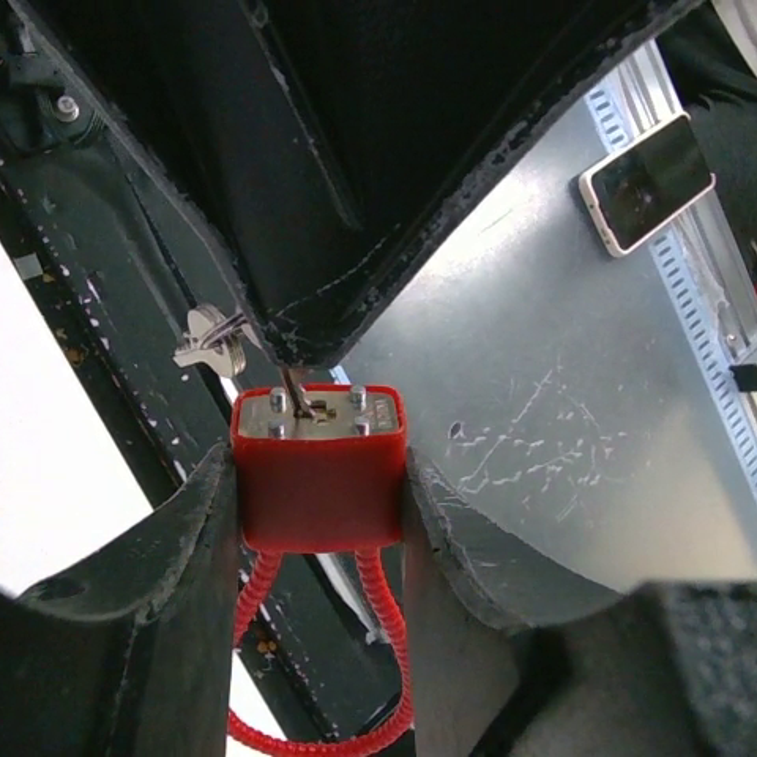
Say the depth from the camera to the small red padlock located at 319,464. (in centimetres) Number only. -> 12.7
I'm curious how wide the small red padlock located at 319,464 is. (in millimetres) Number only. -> 32
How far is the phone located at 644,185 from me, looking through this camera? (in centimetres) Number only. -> 60.1
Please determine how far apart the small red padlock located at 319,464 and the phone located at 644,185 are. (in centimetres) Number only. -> 58.2
